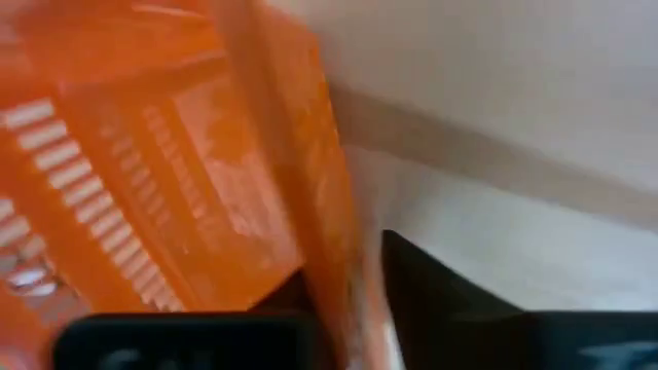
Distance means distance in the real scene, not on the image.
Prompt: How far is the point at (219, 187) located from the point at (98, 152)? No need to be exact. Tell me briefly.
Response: My estimate is 6cm.

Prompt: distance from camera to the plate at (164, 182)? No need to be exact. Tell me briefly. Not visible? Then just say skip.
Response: skip

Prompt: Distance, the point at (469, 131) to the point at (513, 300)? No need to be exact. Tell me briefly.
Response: Approximately 7cm.

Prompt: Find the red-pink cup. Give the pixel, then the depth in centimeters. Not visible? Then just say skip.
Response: skip

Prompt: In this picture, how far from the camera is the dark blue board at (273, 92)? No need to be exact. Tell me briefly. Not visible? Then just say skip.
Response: skip

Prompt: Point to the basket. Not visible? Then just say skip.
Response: (221, 236)

